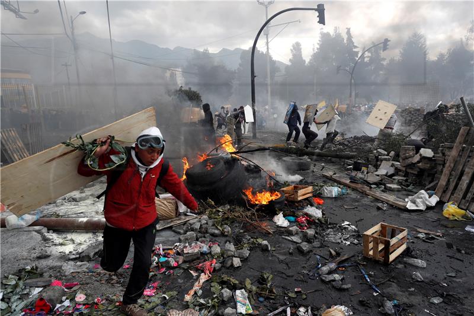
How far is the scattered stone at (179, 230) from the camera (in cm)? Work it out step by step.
Opposite edges: (172, 231), (187, 227)
Actual span ≈ 31.0 cm
Apparent span = sqrt((187 - 172)^2 + (231 - 227)^2) = 16 px
Focal length ≈ 260 px
Depth = focal length * actual span / apparent span = 260 * 31.0 / 16 = 503.8 cm
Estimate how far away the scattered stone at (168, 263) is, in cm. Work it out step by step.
Opposite edges: (160, 262), (175, 262)
Actual span ≈ 22.9 cm
Apparent span = 175 - 160 = 15 px
Depth = focal length * actual span / apparent span = 260 * 22.9 / 15 = 396.9 cm
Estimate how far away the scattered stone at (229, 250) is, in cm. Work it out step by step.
Opposite edges: (228, 241), (228, 256)
Actual span ≈ 23.8 cm
Apparent span = 256 - 241 = 15 px
Depth = focal length * actual span / apparent span = 260 * 23.8 / 15 = 412.5 cm
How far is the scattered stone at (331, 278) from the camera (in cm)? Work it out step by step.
Opposite edges: (320, 278), (343, 276)
Actual span ≈ 31.2 cm
Apparent span = sqrt((343 - 320)^2 + (278 - 276)^2) = 23 px
Depth = focal length * actual span / apparent span = 260 * 31.2 / 23 = 352.7 cm
